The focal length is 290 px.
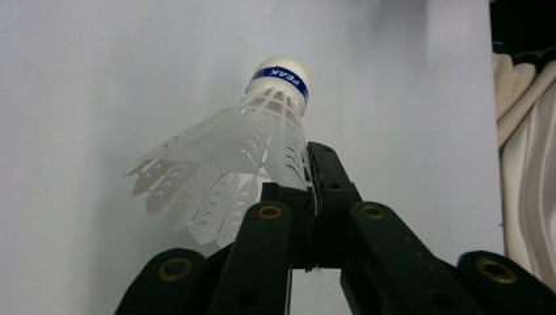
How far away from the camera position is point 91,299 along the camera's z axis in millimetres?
191

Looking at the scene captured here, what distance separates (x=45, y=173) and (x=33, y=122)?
0.04 metres

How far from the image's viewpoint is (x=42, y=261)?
0.628ft

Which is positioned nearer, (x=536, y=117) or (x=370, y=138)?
(x=370, y=138)

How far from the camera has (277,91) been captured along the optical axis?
12.9 centimetres

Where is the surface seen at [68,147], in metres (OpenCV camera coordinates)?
(-0.150, -0.007, 0.202)

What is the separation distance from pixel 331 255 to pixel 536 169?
0.29 meters

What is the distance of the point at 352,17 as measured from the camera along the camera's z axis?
232mm

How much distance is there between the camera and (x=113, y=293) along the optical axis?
19.3cm

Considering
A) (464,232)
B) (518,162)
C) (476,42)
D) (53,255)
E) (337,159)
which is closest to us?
(337,159)

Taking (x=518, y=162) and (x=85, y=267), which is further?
(x=518, y=162)

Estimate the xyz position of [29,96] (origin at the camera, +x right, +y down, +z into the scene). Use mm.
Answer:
(-179, -44, 204)

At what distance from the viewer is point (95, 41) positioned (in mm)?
213

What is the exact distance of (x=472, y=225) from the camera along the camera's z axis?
218 millimetres

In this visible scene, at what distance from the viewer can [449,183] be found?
221 mm

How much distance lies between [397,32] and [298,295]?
0.22 m

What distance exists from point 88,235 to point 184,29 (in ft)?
0.55

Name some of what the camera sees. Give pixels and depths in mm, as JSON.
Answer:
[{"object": "pale cloth", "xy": [523, 151], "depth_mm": 276}, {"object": "white plastic shuttlecock", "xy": [230, 163], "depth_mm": 123}]
